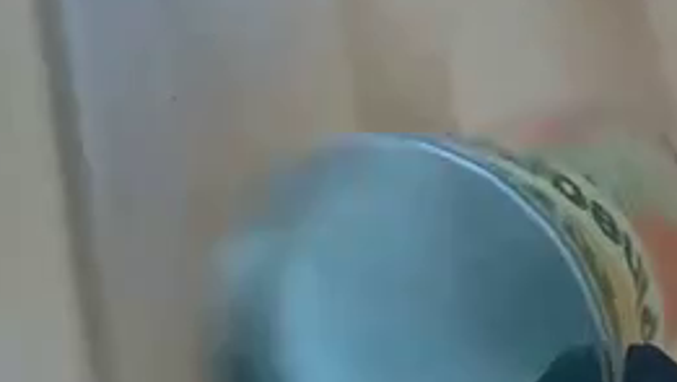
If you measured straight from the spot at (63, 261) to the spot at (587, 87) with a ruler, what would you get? 21.3 centimeters
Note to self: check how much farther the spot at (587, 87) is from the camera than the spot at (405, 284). 22.9 centimeters
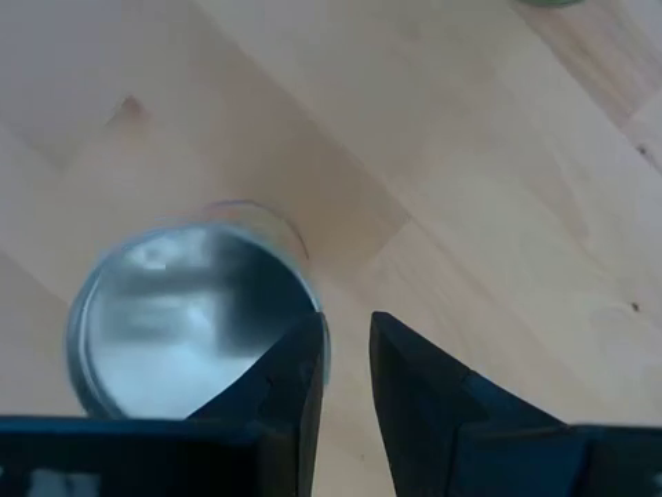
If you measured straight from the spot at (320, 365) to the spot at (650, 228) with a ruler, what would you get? 21.3 centimeters
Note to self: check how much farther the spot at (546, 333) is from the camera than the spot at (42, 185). 3.4 centimeters
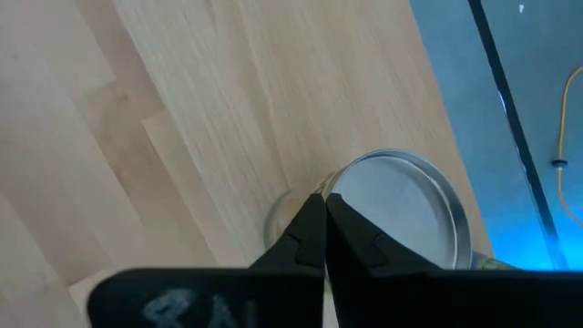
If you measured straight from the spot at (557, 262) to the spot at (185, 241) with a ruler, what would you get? 218.3 centimeters
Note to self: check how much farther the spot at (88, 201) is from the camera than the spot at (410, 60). 7.4 centimeters
